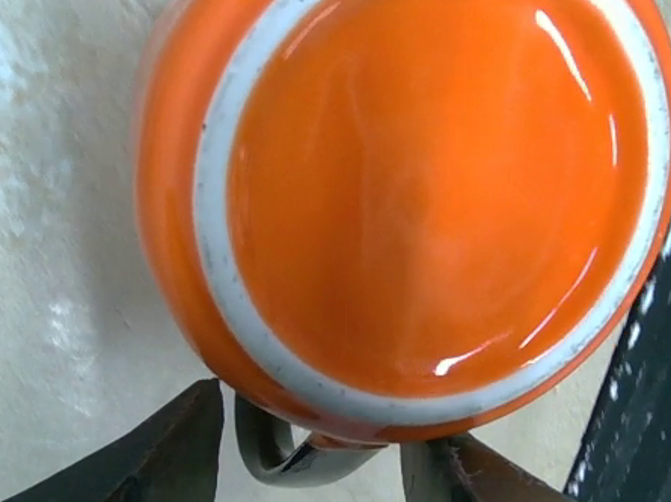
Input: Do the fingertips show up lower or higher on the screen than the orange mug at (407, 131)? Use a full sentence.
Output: In the 2D image, the fingertips appear lower than the orange mug at (407, 131).
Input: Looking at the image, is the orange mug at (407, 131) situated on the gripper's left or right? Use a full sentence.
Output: In the photo, the orange mug at (407, 131) is found to the right of the gripper.
